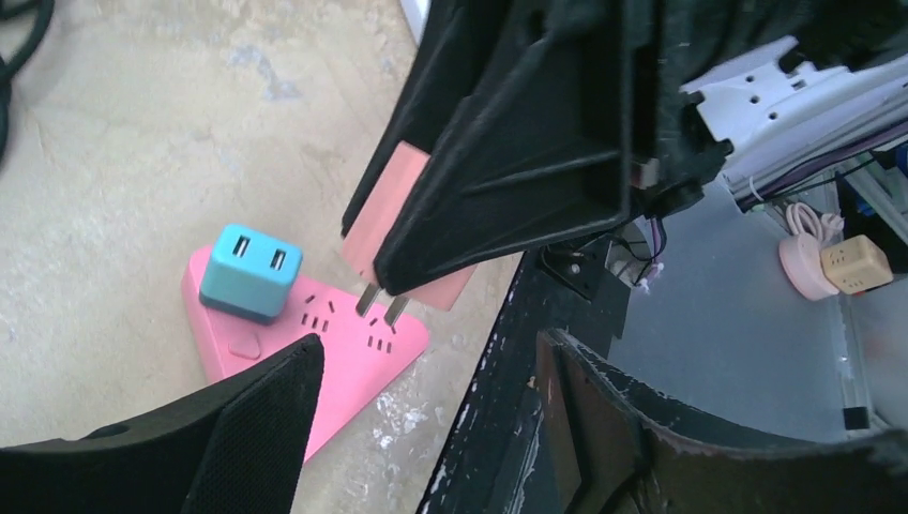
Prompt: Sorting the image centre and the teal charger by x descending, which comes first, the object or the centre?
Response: The centre

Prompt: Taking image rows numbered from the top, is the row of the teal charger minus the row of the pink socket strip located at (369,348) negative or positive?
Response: Negative

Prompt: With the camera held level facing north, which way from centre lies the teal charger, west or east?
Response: West

